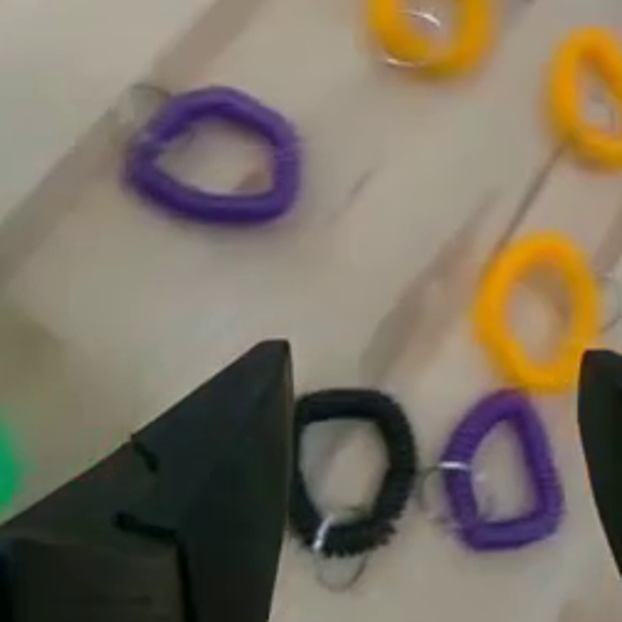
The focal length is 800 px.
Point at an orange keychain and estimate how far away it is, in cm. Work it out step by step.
Pixel: (591, 50)
Endpoints: (575, 32), (620, 166)
Size in pixels = √((620 − 575)² + (166 − 32)²) = 141 px
Physical size ≈ 5.6 cm
Distance = focal length × physical size ÷ size in pixels = 800 × 5.6 ÷ 141 = 31.8 cm
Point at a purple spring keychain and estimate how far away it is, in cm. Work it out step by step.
Pixel: (215, 102)
Endpoints: (129, 155), (299, 155)
Size in pixels = 299 − 129 = 170 px
Physical size ≈ 5.3 cm
Distance = focal length × physical size ÷ size in pixels = 800 × 5.3 ÷ 170 = 24.9 cm
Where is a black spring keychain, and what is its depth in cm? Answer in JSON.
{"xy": [344, 534], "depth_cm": 24.6}
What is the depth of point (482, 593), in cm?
26.6
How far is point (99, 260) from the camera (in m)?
0.233
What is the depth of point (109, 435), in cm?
22.7
